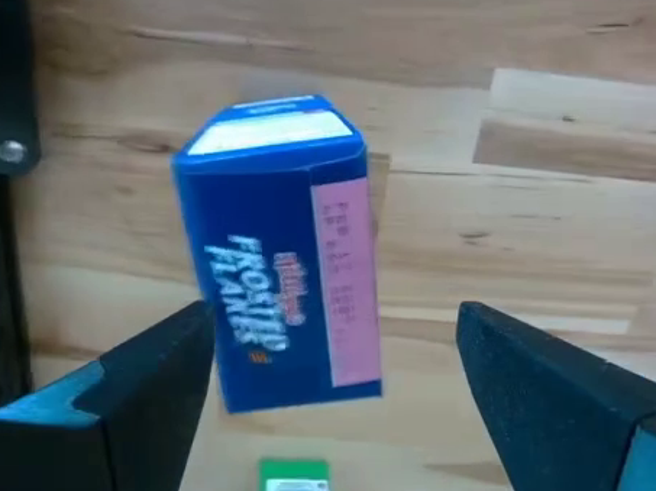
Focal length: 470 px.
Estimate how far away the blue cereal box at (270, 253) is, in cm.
10.2
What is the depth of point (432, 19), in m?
0.199
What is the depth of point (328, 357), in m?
0.117
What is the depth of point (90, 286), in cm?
24.1
